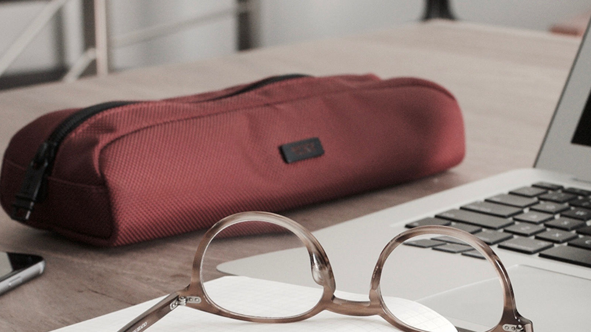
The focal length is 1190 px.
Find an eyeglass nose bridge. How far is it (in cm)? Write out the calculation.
Pixel: (354, 307)
Endpoints: (328, 305), (382, 309)
Apparent size = sqrt((382 - 328)^2 + (309 - 305)^2) = 54 px
Physical size ≈ 2.0 cm
Distance = focal length * physical size / apparent size = 1190 * 2.0 / 54 = 44.1 cm
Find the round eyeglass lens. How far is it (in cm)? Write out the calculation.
Pixel: (260, 280)
Endpoints: (205, 252), (321, 294)
Apparent size = sqrt((321 - 205)^2 + (294 - 252)^2) = 123 px
Physical size ≈ 4.9 cm
Distance = focal length * physical size / apparent size = 1190 * 4.9 / 123 = 47.4 cm
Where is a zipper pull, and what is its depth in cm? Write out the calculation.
Pixel: (33, 182)
Endpoints: (17, 220), (50, 141)
Apparent size = sqrt((50 - 17)^2 + (220 - 141)^2) = 86 px
Physical size ≈ 4.0 cm
Distance = focal length * physical size / apparent size = 1190 * 4.0 / 86 = 55.3 cm
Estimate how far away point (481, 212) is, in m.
0.570
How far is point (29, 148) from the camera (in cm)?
56.9
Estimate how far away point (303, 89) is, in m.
0.638
